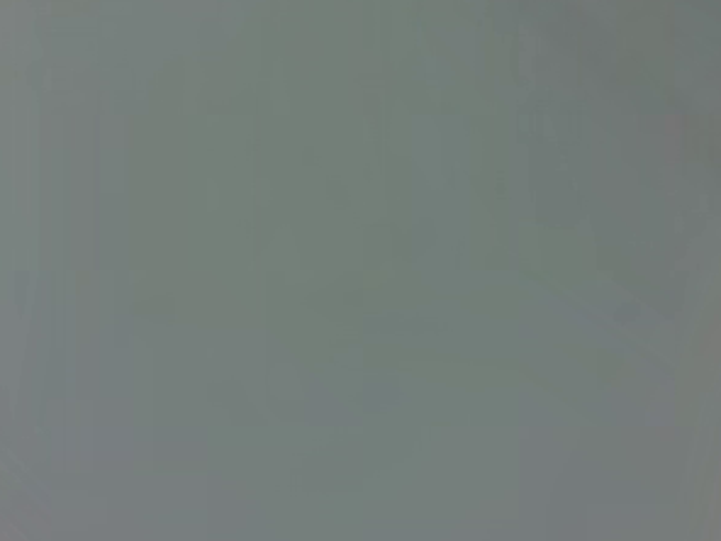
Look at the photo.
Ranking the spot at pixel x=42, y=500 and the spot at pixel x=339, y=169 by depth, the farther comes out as the spot at pixel x=339, y=169.
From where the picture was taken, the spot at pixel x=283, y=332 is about 55.7 centimetres away.
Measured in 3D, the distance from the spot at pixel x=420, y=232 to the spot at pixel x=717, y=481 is 17.2 centimetres.
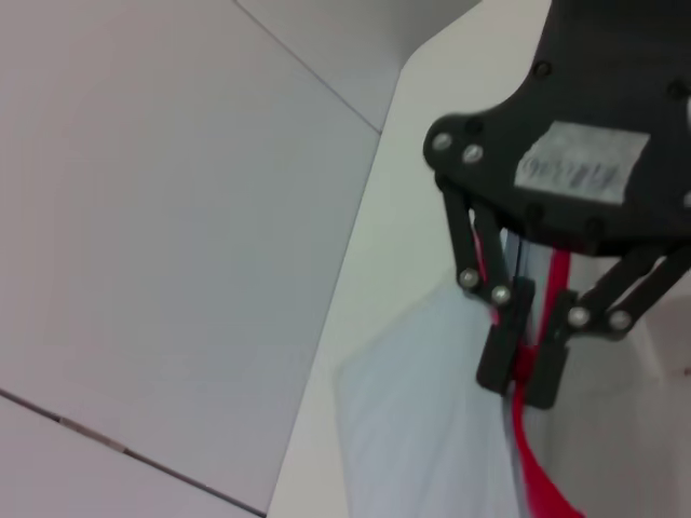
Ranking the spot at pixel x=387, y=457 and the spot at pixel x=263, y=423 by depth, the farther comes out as the spot at pixel x=263, y=423.
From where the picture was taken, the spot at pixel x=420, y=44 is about 78.2 centimetres away.
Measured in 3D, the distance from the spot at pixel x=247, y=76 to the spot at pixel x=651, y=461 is 44.8 centimetres.
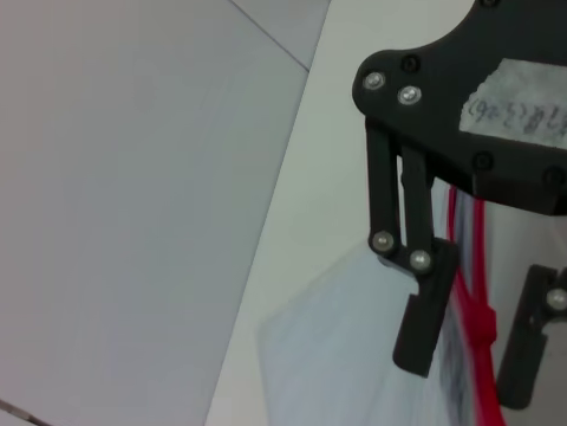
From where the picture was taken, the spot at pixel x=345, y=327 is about 44.0 centimetres away.
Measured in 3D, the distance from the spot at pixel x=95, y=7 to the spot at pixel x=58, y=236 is 18.0 centimetres.
